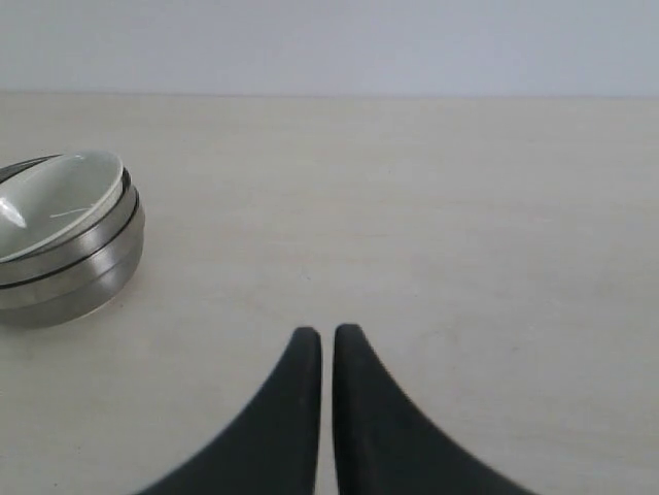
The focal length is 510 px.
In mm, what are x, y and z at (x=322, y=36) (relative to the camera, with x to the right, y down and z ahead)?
(-7, -238, 642)

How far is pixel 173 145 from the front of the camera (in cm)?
59.2

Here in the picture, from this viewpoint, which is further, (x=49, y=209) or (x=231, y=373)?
(x=49, y=209)

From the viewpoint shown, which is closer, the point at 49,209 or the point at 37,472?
the point at 37,472

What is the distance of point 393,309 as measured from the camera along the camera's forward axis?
1.178 ft

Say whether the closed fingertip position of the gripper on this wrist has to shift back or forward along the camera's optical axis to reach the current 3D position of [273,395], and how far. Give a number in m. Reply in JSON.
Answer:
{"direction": "back", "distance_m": 0.036}

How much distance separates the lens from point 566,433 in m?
0.28

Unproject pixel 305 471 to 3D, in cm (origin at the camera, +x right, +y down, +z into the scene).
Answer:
(-0.3, 3.1, 6.4)

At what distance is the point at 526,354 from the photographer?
322mm

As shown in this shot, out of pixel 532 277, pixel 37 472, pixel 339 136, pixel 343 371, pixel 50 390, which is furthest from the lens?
pixel 339 136

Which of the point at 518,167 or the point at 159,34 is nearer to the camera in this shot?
the point at 518,167

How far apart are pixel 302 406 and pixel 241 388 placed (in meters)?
0.25

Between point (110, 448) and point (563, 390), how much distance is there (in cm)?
26.2

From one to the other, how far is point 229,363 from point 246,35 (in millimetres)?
472

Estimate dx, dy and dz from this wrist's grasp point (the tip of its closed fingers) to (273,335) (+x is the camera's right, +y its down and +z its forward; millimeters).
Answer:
(-37, 43, 227)

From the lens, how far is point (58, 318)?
0.34m

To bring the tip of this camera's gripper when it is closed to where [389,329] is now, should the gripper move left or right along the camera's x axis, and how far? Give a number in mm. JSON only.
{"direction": "right", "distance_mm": 42}

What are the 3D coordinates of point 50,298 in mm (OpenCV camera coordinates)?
(-176, 46, 326)

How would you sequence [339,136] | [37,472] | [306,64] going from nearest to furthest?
[37,472], [339,136], [306,64]

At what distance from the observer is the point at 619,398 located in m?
0.29

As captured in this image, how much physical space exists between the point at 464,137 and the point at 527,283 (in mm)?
237

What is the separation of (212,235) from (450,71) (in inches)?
14.92

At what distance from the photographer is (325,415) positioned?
0.11 meters

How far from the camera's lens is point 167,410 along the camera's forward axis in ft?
1.00

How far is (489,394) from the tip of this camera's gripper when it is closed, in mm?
215

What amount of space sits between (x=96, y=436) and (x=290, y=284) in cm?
15.9

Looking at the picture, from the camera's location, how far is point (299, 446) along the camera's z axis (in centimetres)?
7.0
